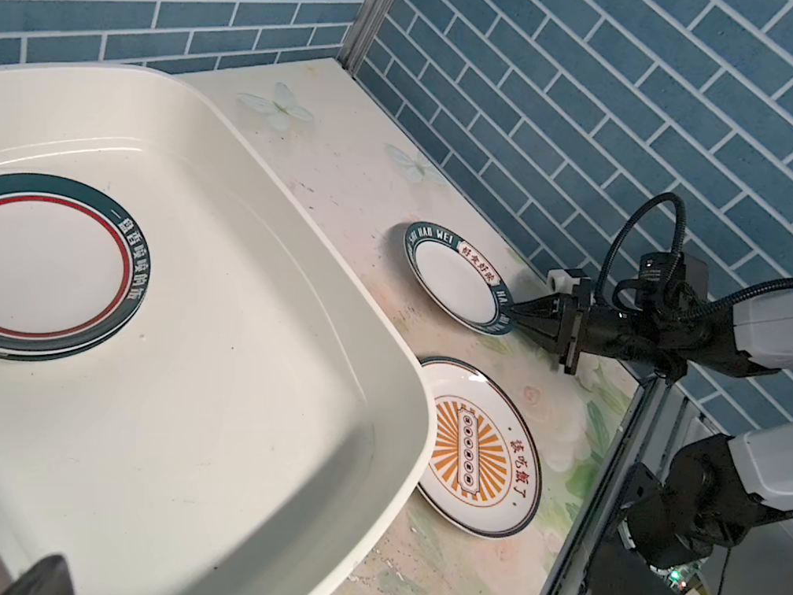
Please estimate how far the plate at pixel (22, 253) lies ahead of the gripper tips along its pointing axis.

34.5 centimeters

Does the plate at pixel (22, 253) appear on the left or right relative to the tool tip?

Left

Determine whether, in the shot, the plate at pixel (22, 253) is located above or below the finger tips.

Above

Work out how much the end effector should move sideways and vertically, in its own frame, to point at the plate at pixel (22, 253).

25.3 centimeters left, then 10.1 centimeters down

